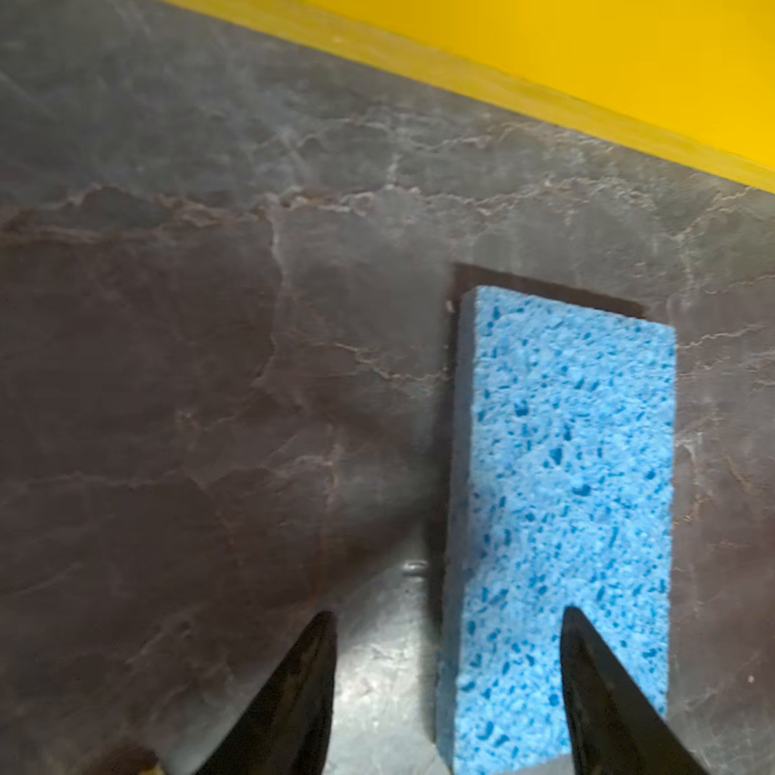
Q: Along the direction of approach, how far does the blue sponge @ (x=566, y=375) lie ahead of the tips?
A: ~5.1 cm.
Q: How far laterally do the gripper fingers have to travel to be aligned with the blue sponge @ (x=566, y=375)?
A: Right by 3.4 cm.
